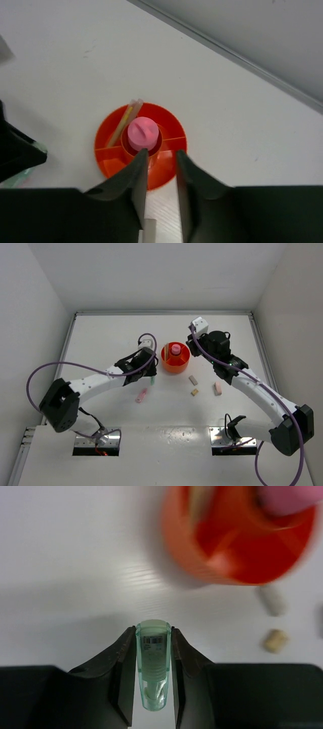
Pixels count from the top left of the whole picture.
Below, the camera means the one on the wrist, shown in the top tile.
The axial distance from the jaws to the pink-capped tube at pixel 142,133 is 0.079m.
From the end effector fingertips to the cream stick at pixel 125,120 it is 0.204m.
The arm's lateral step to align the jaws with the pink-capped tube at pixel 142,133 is 0.025m left.
